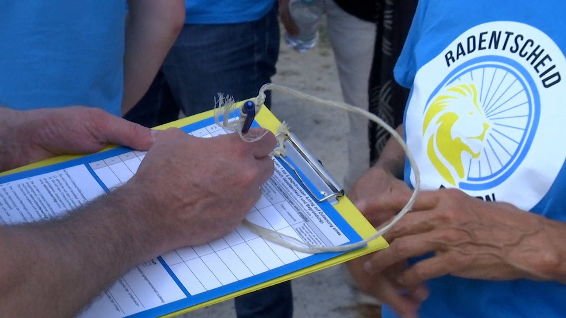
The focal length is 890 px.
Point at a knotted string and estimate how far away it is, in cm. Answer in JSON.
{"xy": [284, 238], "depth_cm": 92.3}
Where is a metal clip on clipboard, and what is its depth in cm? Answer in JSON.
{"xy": [311, 171], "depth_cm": 99.7}
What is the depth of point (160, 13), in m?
1.256
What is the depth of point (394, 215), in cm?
103.1
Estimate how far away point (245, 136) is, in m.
0.961
